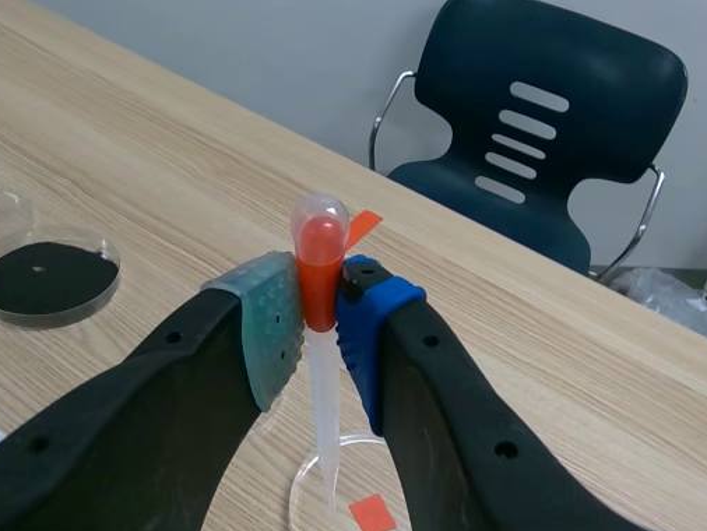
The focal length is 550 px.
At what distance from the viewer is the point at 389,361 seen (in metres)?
0.09

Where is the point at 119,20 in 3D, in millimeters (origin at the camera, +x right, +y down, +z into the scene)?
(-433, -454, 1015)

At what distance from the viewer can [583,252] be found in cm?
103.2

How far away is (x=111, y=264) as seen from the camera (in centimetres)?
39.7

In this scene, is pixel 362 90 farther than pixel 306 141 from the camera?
Yes

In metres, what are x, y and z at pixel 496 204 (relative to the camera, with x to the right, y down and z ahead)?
(0.289, -0.123, 1.095)

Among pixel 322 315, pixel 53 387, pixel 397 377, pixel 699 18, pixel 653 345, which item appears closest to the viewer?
pixel 397 377

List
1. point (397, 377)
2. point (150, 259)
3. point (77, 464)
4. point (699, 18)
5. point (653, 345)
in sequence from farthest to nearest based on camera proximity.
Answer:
point (699, 18) > point (653, 345) > point (150, 259) > point (397, 377) > point (77, 464)

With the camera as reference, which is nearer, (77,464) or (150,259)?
(77,464)

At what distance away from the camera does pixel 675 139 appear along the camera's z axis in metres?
1.24

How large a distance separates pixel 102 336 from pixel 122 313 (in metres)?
0.02

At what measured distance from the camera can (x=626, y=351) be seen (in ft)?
1.41

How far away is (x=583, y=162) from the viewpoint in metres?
1.00

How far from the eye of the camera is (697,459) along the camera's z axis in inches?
14.34

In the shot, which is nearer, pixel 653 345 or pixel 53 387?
pixel 53 387

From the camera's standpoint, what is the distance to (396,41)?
1.06 metres

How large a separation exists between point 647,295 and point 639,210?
26.6 cm

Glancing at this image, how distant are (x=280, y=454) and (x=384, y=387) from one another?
24.0cm

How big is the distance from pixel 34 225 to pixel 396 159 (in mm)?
887

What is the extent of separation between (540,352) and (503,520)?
38.1 cm

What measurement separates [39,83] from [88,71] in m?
0.05

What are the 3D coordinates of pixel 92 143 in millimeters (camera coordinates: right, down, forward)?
(-238, -112, 504)

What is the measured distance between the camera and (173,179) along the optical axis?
0.49 meters
